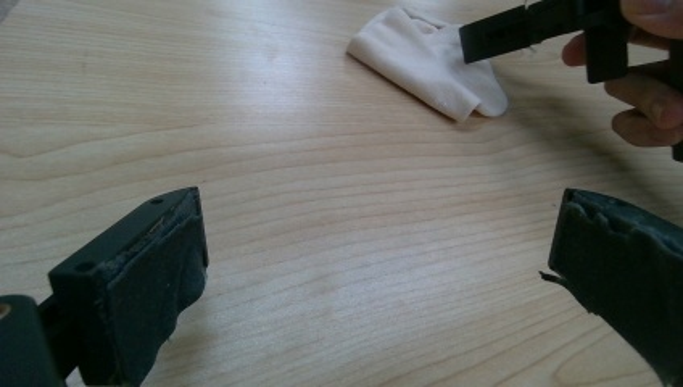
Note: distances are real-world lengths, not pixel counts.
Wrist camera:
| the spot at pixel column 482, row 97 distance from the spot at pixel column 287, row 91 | 0.127 m |
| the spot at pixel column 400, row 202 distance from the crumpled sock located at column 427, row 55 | 0.111 m |
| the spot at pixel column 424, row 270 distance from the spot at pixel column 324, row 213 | 0.046 m |
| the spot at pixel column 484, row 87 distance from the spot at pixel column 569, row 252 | 0.177 m |
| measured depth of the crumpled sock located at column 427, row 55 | 0.217 m |
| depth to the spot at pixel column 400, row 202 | 0.158 m |
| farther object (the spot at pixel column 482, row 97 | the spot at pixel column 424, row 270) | The spot at pixel column 482, row 97 |
